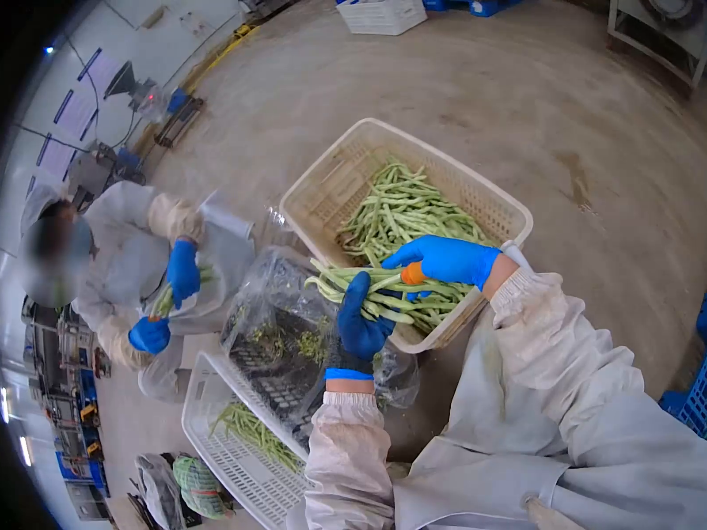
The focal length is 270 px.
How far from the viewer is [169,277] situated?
574 millimetres

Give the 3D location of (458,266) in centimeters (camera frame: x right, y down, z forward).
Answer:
(12.3, 0.2, 30.3)

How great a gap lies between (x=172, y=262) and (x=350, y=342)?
505mm

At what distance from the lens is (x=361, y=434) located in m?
0.283

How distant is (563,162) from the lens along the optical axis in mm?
795

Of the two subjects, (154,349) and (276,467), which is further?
(276,467)

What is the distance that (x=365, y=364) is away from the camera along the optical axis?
36.3 centimetres

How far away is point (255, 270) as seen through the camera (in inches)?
31.02

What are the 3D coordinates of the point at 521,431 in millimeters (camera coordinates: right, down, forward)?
(235, 245, 285)

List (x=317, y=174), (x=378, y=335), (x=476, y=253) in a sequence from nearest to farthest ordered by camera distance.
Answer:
(x=476, y=253), (x=378, y=335), (x=317, y=174)

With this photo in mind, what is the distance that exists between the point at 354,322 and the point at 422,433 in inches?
24.84

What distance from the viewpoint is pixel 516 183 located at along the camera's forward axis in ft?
2.872

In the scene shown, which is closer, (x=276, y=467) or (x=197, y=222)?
(x=197, y=222)

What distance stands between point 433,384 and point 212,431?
3.103 ft

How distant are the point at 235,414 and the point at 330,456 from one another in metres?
1.009

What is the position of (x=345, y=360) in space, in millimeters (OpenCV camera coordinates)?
(-13, 126, 348)

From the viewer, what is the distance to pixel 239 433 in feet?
3.169

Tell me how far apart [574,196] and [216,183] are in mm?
2119

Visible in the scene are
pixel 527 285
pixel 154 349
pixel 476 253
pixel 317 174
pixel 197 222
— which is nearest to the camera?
pixel 527 285

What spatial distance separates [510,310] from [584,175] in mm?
974

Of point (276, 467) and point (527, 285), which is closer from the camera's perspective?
point (527, 285)

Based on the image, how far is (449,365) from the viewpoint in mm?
722

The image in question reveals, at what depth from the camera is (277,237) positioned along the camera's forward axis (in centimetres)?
124.9
